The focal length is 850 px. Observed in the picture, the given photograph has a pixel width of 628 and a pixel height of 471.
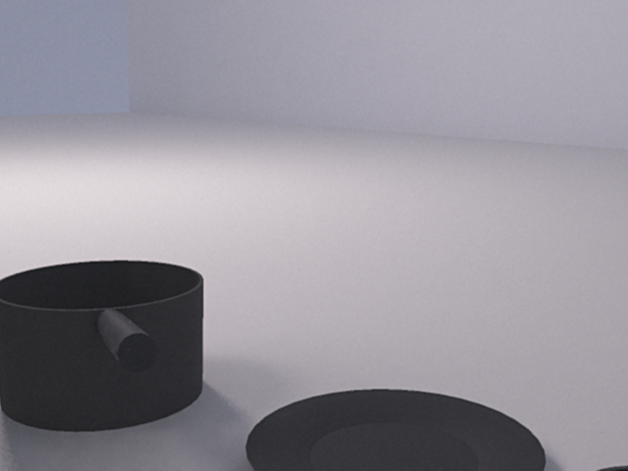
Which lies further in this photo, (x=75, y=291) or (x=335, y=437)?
(x=75, y=291)

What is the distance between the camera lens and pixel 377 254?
1266 mm

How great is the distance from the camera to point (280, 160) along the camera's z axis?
8.546 ft

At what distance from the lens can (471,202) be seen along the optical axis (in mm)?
1784

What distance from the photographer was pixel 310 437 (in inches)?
24.28

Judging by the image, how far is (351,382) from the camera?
74.3cm

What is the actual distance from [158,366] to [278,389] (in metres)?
0.120

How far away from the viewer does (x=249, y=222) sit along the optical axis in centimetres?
152.5

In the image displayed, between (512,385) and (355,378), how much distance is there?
0.451ft

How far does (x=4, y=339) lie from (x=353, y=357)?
12.53 inches

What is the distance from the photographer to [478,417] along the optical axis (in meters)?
0.639

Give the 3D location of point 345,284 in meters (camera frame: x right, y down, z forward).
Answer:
(0.040, 0.063, 1.087)

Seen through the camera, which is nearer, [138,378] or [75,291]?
[138,378]

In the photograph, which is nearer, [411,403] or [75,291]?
[411,403]

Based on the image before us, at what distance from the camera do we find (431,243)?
1.351 metres

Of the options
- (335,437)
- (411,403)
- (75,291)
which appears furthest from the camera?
(75,291)

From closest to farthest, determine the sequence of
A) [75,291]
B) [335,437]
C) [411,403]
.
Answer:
[335,437]
[411,403]
[75,291]

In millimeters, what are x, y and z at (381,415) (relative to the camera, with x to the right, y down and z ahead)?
(52, 139, 655)

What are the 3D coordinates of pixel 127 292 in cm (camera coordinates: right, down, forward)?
(-17.2, 5.3, 78.9)

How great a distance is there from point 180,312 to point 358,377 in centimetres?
18.3

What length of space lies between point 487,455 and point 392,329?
31.7 centimetres

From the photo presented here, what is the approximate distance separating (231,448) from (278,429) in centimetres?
3.6

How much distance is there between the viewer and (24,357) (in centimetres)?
63.8
